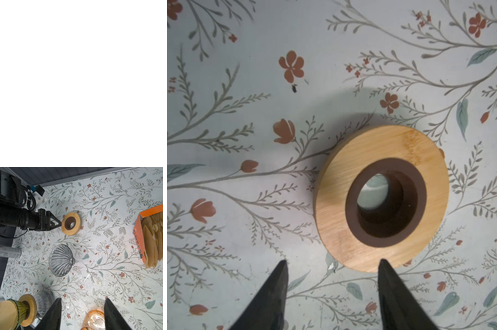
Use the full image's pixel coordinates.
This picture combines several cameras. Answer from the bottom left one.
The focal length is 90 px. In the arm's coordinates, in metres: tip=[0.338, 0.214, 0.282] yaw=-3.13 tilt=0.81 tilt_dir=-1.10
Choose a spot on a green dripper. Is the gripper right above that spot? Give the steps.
Green dripper: at (20, 308)
Spot straight below the gripper: (114, 282)
Gap right in the image ≈ -0.279 m
Gap up in the image ≈ -0.074 m
Image right, in the arm's axes = (cos(yaw), sin(yaw)) = (cos(-3.13), sin(-3.13)) = (-1.000, -0.012)
Image up, in the arm's axes = (-sin(yaw), cos(yaw)) = (0.012, -1.000)
Move = gap right × image right + gap up × image up = -0.279 × (-1.000, -0.012) + (-0.074) × (0.012, -1.000) = (0.278, 0.077) m
Target = tip + move = (0.338, 0.214) + (0.278, 0.077) = (0.616, 0.291) m
Length of the move = √(0.278² + 0.077²) = 0.288 m
Lined up (within 0.02 m)? 0.288 ≥ 0.02, so no
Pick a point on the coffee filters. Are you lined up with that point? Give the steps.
Coffee filters: at (152, 240)
Spot straight below the gripper: (114, 282)
Gap right in the image ≈ 0.108 m
Gap up in the image ≈ 0.101 m
Image right, in the arm's axes = (cos(yaw), sin(yaw)) = (cos(-3.13), sin(-3.13)) = (-1.000, -0.012)
Image up, in the arm's axes = (-sin(yaw), cos(yaw)) = (0.012, -1.000)
Move = gap right × image right + gap up × image up = 0.108 × (-1.000, -0.012) + 0.101 × (0.012, -1.000) = (-0.107, -0.102) m
Target = tip + move = (0.338, 0.214) + (-0.107, -0.102) = (0.231, 0.112) m
Length of the move = √((-0.107)² + (-0.102)²) = 0.148 m
Lined up (within 0.02 m)? 0.148 ≥ 0.02, so no
